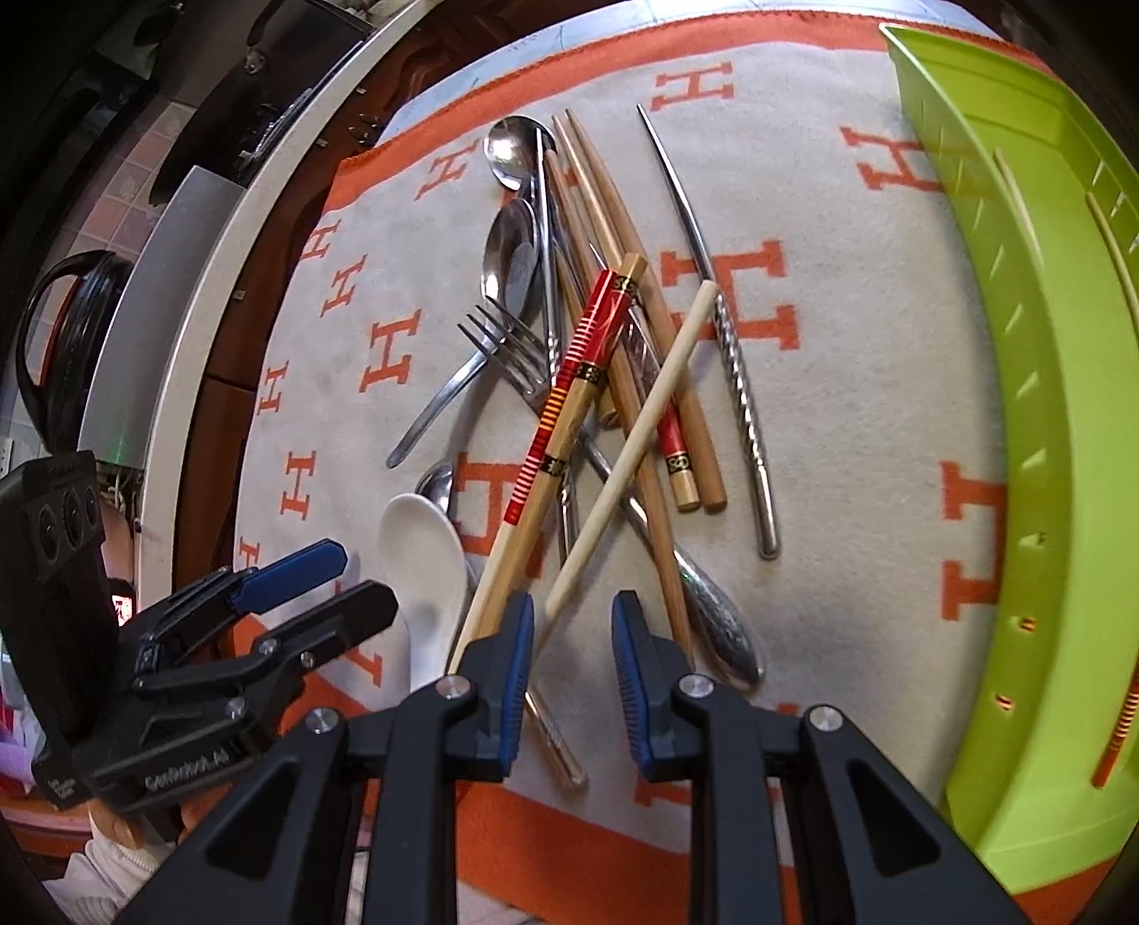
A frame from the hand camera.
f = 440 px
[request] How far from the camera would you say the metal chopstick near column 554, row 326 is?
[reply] The distance between the lens and the metal chopstick near column 554, row 326 is 15.0 cm.
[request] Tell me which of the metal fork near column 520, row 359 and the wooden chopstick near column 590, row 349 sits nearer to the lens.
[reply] Depth-wise, of the metal fork near column 520, row 359 and the wooden chopstick near column 590, row 349, the nearer is the wooden chopstick.
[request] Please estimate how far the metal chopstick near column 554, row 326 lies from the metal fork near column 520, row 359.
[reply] The metal chopstick near column 554, row 326 and the metal fork near column 520, row 359 sit about 2.0 cm from each other.
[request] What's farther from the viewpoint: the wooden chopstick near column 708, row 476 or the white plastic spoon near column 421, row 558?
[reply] When the wooden chopstick near column 708, row 476 and the white plastic spoon near column 421, row 558 are compared by camera distance, the farther is the white plastic spoon.
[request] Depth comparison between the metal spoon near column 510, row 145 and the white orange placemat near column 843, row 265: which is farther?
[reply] Between the metal spoon near column 510, row 145 and the white orange placemat near column 843, row 265, the object deeper in the scene is the metal spoon.
